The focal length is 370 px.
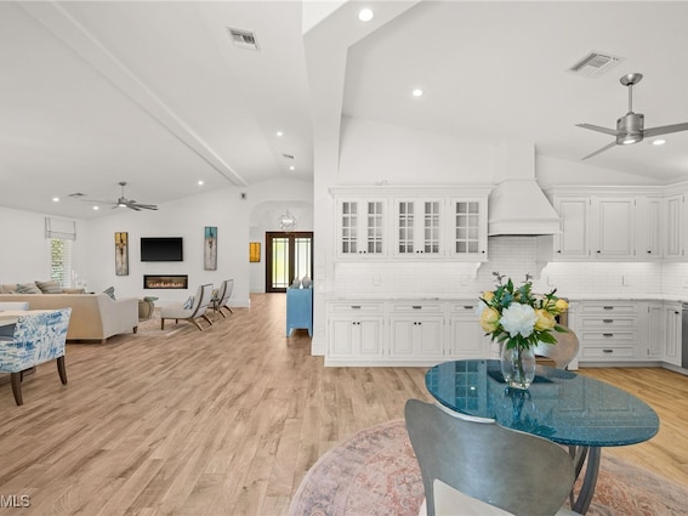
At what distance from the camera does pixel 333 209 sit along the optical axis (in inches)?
205

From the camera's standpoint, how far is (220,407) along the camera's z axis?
3516 mm

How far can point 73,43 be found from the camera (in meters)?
3.40

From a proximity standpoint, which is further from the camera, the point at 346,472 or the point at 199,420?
the point at 199,420

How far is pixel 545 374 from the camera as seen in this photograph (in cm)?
215

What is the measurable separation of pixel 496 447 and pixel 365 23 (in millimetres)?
2523

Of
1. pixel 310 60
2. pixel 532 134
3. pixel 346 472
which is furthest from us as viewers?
pixel 532 134

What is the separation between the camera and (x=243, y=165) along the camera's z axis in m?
8.38

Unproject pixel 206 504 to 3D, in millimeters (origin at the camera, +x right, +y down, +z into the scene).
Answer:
(-796, 1426, 2127)

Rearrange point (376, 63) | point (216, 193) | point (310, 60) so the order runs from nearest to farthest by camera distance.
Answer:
point (310, 60), point (376, 63), point (216, 193)

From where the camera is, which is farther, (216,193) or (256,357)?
(216,193)

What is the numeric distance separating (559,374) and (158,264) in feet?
34.6

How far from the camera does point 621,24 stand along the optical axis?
254cm

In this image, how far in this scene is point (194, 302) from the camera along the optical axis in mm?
7224

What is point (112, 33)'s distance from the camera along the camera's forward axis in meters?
3.33

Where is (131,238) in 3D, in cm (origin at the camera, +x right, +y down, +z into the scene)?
(-609, -56, 1046)

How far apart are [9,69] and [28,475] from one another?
385 centimetres

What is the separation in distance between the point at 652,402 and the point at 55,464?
5.22 meters

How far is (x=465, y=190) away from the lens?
196 inches

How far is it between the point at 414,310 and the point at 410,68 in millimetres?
2799

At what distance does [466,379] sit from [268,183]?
9259 millimetres

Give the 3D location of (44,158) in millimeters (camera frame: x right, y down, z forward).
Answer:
(-4921, -1633, 5958)

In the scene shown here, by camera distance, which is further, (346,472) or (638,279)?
(638,279)
